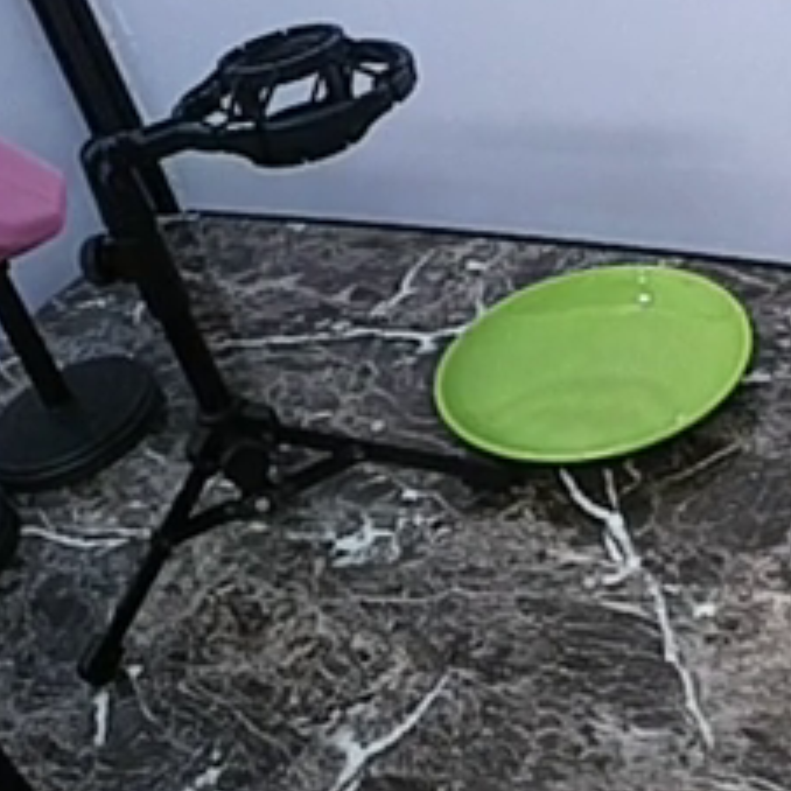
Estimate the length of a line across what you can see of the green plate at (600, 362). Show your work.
Actual size ≈ 15.0 cm
Edges: (441, 415), (744, 314)
Apparent size = √((744 − 441)² + (415 − 314)²) = 319 px
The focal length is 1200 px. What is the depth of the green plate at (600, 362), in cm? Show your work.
Distance = focal length × actual size / apparent size = 1200 × 15.0 / 319 = 56.4 cm
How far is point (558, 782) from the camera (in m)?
0.38
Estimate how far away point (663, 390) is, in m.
0.52
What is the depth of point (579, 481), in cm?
49.9
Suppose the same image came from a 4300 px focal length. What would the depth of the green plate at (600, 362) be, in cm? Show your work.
Distance = focal length × actual size / apparent size = 4300 × 15.0 / 319 = 202.2 cm
